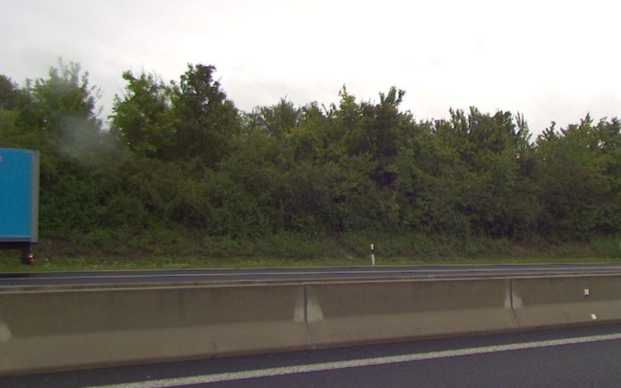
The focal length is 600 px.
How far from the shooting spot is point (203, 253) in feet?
97.6

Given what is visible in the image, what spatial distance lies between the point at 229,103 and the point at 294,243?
15468 mm

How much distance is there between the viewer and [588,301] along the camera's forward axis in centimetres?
984

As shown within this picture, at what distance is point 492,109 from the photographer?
48.5 meters

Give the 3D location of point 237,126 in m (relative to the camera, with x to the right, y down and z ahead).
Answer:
(-5.12, -4.54, 44.18)

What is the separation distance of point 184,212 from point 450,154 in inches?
886

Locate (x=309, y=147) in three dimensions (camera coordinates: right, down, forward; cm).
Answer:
(0, -287, 3881)

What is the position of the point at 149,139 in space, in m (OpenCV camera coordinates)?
(-8.76, -2.85, 34.62)

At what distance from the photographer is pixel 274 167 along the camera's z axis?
33783mm

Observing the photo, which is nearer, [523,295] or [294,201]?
[523,295]

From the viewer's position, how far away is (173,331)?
703 cm

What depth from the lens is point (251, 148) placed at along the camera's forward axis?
3451cm

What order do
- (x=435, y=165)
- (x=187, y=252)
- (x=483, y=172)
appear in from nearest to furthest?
(x=187, y=252)
(x=483, y=172)
(x=435, y=165)

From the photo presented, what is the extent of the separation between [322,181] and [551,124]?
87.7 ft

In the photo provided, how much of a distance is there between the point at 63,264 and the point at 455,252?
22.1 m

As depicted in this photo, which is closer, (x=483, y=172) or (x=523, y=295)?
(x=523, y=295)

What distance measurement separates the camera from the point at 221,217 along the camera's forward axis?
106 feet

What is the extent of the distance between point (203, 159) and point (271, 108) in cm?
1302

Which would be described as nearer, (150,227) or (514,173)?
(150,227)

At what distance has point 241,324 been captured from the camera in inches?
292

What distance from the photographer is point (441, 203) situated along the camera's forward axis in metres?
38.5

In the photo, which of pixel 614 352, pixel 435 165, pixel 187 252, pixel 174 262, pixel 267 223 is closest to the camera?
pixel 614 352

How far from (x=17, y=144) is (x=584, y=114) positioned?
4312 centimetres
